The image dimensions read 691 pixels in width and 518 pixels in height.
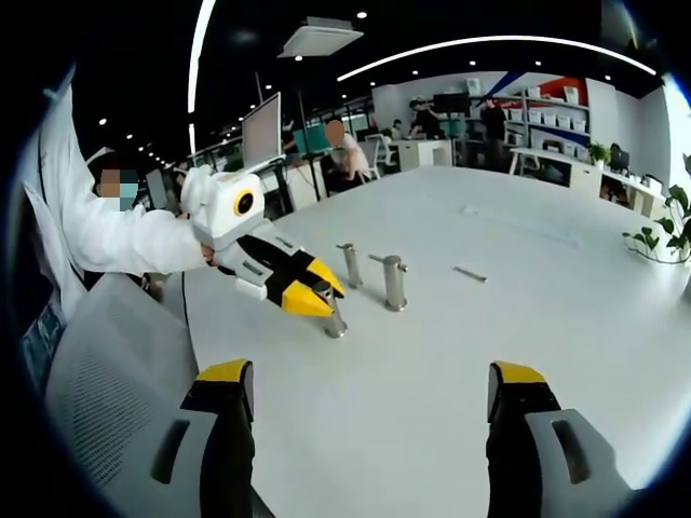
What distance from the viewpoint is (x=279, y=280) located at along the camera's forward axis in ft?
0.68

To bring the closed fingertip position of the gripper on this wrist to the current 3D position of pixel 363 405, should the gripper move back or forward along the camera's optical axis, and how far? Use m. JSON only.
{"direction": "forward", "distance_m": 0.045}

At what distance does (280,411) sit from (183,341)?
22.2 cm

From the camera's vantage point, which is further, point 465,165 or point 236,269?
point 465,165

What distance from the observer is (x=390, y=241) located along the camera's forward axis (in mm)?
418

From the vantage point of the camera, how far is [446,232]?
1.352ft

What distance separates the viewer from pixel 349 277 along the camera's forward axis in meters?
0.31

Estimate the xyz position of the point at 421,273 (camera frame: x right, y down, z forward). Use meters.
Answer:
(0.089, 0.013, 0.317)

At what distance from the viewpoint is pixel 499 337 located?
0.20 metres

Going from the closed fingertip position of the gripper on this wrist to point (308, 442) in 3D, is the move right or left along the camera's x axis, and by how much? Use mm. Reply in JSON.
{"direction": "left", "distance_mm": 45}

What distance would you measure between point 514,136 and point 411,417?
5.26 metres

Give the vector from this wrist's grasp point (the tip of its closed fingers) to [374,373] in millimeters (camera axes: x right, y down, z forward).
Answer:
(11, 40, 71)

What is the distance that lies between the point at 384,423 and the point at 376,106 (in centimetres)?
644.5

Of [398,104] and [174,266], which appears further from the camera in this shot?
[398,104]

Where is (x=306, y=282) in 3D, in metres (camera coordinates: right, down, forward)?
(-0.054, 0.018, 0.233)

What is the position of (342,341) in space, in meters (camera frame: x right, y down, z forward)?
(-0.017, 0.083, 0.238)

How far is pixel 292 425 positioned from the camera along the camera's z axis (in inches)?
6.20

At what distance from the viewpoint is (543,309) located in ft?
0.69

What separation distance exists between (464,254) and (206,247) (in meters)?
0.36

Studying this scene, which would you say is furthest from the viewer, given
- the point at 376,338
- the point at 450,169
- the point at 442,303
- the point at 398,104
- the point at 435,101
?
the point at 398,104

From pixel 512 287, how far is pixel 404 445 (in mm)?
234

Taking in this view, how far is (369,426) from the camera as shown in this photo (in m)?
0.15

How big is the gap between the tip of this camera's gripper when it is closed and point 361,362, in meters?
0.09

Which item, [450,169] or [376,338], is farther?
[450,169]

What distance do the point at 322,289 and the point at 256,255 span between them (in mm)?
91

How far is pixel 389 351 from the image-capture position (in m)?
0.22

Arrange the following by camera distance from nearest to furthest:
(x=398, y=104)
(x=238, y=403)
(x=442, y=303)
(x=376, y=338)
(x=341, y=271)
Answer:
(x=238, y=403)
(x=376, y=338)
(x=442, y=303)
(x=341, y=271)
(x=398, y=104)
